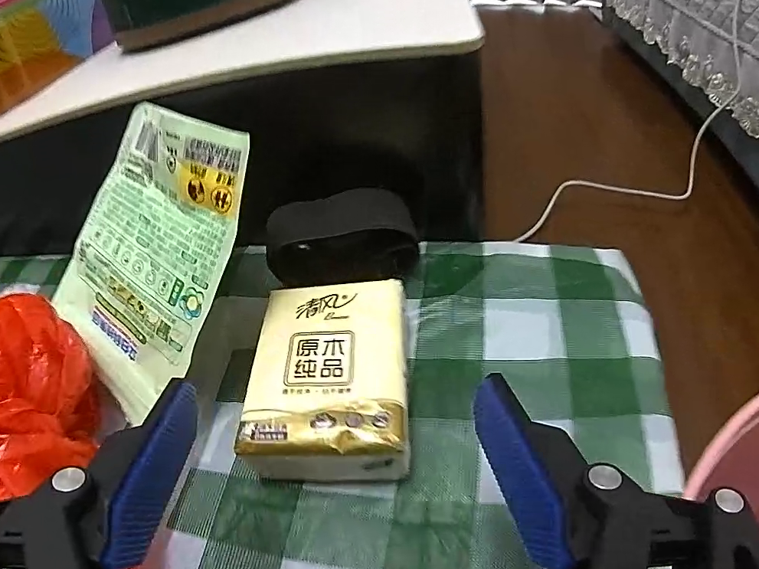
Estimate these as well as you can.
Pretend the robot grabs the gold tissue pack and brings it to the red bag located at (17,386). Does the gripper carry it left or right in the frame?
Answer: left
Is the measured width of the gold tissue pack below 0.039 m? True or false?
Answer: false
